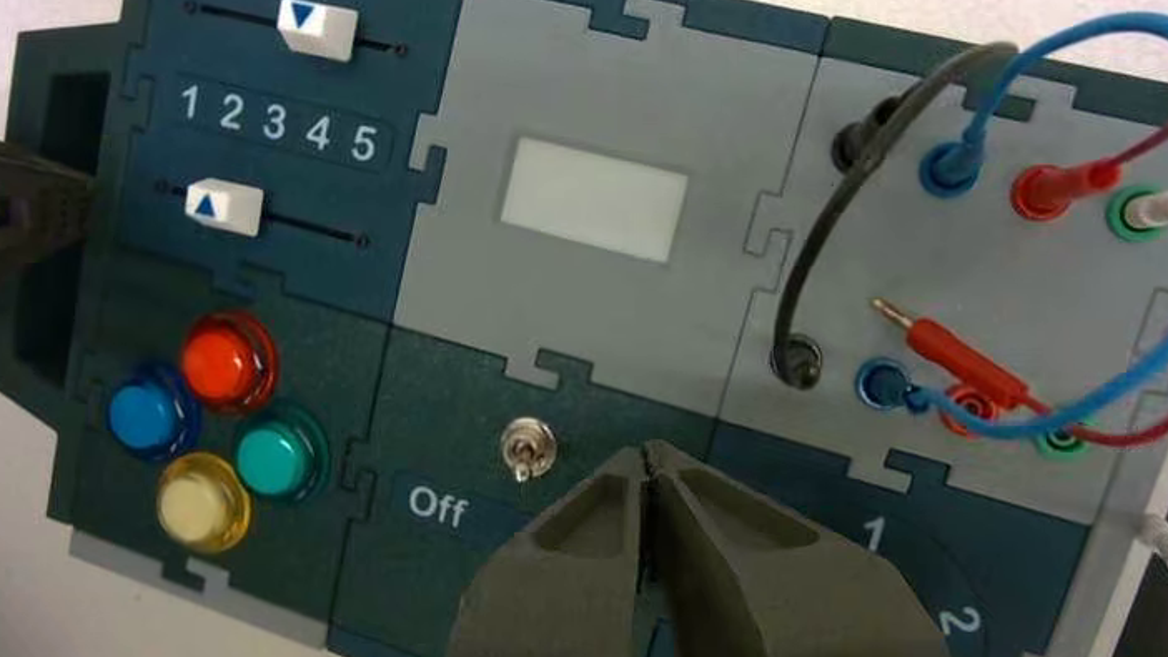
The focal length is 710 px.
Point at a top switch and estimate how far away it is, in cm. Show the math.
Position in the image: (315, 25)
Edges: (279, 22), (355, 37)
Size in pixels = sqrt((355 - 279)**2 + (37 - 22)**2) = 77 px
Actual size ~ 2.0 cm
Distance = focal length * actual size / size in pixels = 710 * 2.0 / 77 = 18.4 cm
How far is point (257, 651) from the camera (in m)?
0.316
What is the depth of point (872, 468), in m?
0.190
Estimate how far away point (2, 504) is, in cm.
33.6
